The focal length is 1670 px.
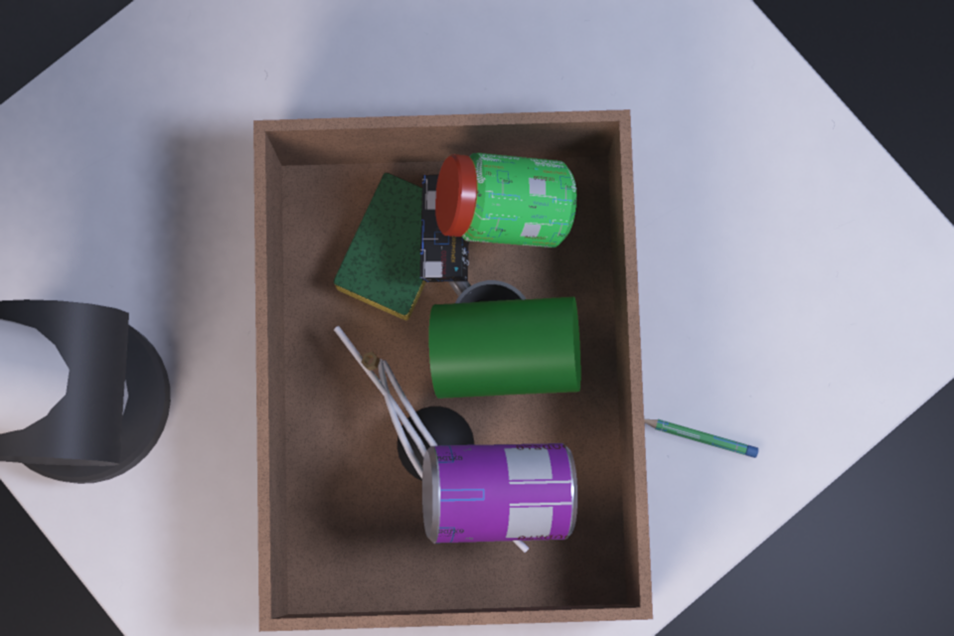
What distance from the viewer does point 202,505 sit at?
1400 millimetres

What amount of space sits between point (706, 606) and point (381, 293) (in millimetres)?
905

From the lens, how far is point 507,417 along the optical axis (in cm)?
140.8

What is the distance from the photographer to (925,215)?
1437 millimetres

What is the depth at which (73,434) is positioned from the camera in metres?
1.252

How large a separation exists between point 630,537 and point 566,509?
103mm

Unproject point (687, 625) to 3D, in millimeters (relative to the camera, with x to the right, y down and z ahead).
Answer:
(267, 390, 2115)

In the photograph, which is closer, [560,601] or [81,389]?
[81,389]

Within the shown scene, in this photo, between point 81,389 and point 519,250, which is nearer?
point 81,389

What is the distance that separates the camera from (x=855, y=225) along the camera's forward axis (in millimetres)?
1436

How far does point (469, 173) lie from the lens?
1278mm

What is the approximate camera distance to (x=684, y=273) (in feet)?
4.691

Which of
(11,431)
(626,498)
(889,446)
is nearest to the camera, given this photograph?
(11,431)

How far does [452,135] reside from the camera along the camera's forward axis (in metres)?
1.355

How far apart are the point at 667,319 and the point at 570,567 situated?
226mm

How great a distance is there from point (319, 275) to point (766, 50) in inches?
17.20

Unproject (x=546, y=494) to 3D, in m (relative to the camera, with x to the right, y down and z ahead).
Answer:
(0.052, 0.132, 1.251)
